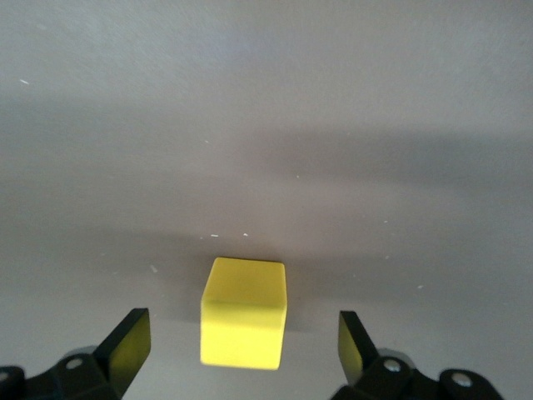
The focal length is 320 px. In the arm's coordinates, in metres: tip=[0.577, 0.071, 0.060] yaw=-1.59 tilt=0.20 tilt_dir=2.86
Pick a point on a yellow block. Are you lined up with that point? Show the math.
Yellow block: at (245, 293)
Going straight down, the gripper lands at: (251, 292)
Error right in the picture ≈ -0.004 m
Error up in the picture ≈ -0.002 m
Picture right, in the arm's axes = (cos(yaw), sin(yaw)) = (cos(-1.59), sin(-1.59)) = (-0.019, -1.000)
Picture up, in the arm's axes = (-sin(yaw), cos(yaw)) = (1.000, -0.019)
Move = error right * picture right + error up * picture up = -0.004 * (-0.019, -1.000) + (-0.002) * (1.000, -0.019) = (-0.002, 0.004) m
New position = tip + move = (0.577, 0.071) + (-0.002, 0.004) = (0.575, 0.075) m
Distance to move = sqrt((-0.002)^2 + 0.004^2) = 0.004 m
Lined up (within 0.02 m)? 0.004 < 0.02, so yes
